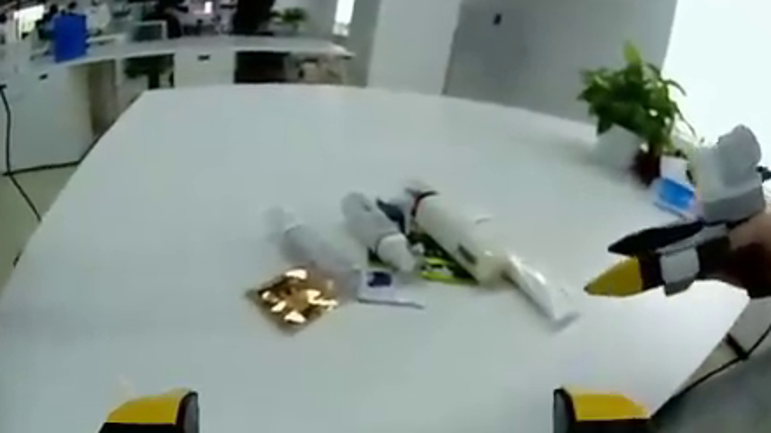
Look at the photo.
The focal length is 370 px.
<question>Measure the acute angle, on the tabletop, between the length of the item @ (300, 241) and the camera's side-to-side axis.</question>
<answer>about 42°</answer>
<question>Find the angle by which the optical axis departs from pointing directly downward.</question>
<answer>about 61°</answer>
